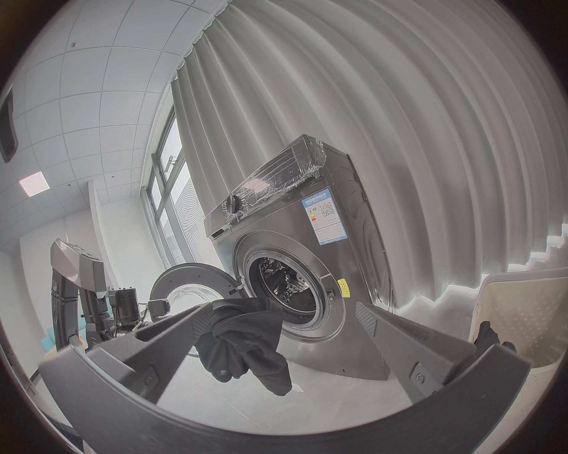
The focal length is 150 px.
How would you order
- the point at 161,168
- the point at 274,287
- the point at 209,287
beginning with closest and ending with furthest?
the point at 209,287, the point at 274,287, the point at 161,168

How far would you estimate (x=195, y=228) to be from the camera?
7.142 feet

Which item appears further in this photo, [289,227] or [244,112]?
[244,112]

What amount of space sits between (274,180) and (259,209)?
3.78 inches

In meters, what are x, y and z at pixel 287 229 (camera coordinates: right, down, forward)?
(0.008, 0.008, 0.386)

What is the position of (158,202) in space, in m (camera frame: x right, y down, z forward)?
(-2.766, -0.538, 2.784)

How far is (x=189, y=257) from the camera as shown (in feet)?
7.854

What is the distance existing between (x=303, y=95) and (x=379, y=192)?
0.631 metres

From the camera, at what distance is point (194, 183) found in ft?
4.143

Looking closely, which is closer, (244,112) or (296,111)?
(296,111)

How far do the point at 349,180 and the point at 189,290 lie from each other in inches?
28.02

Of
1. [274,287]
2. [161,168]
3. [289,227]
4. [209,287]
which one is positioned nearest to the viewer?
[289,227]

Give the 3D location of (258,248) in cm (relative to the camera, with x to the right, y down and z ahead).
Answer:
(-8.2, 7.1, 49.0)

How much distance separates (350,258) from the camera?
1.019 feet

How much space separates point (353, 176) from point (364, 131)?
27.6cm

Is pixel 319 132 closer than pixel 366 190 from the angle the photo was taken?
No

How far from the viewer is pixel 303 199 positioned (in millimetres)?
334

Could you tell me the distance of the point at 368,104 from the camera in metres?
0.496

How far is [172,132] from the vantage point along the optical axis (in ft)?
6.012

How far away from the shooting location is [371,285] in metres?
0.318

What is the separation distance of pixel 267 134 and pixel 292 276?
85.9 cm

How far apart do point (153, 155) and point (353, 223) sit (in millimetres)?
3576

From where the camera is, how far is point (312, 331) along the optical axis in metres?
0.463
